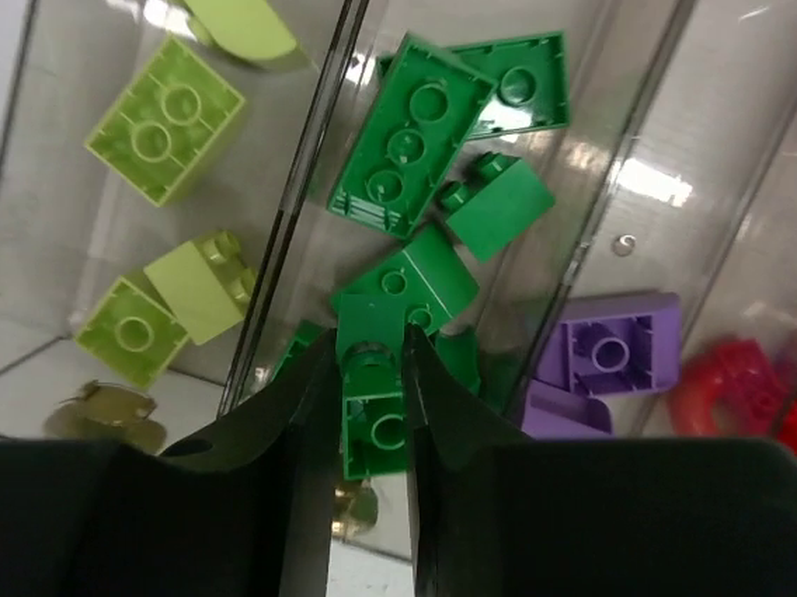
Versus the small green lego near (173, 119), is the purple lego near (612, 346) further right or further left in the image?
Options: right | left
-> right
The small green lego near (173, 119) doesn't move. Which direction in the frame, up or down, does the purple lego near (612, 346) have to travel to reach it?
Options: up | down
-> up
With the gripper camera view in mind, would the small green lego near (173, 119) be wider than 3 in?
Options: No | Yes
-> No
